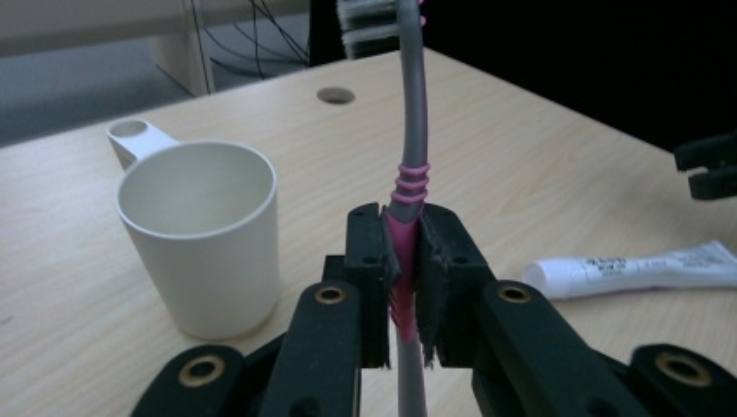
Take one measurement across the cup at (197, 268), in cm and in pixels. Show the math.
Physical size ~ 11.4 cm
Endpoints: (196, 143), (199, 337)
Size in the image = sqrt((199 - 196)**2 + (337 - 143)**2) = 194 px
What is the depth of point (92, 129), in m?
0.382
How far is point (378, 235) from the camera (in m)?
0.088
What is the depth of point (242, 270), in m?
0.190
